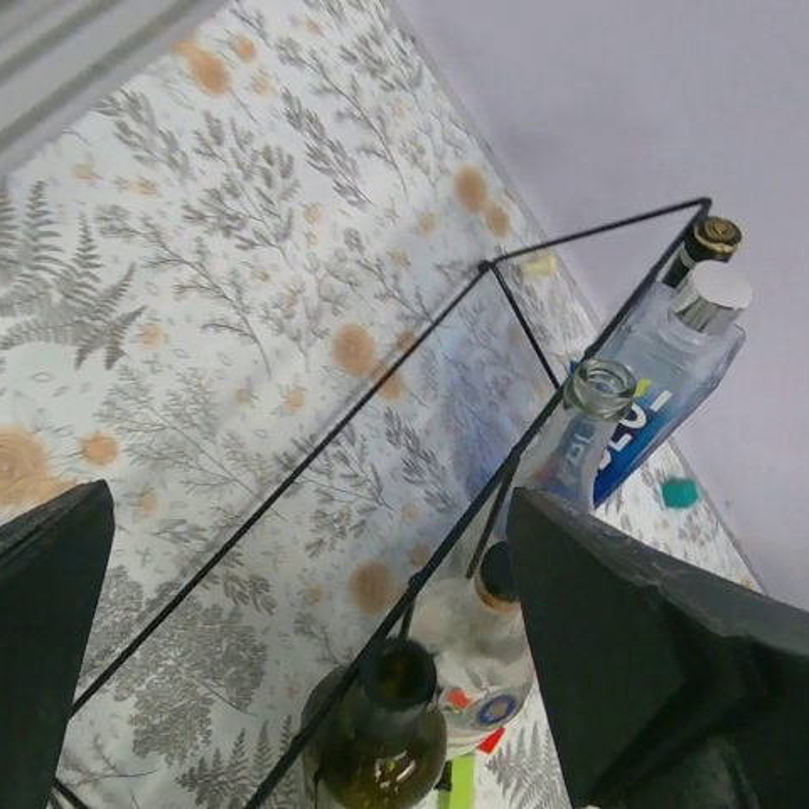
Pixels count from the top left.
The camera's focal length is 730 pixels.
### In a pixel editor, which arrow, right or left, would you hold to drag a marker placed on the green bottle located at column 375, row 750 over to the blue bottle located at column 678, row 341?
right

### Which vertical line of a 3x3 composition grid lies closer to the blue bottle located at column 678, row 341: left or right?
right

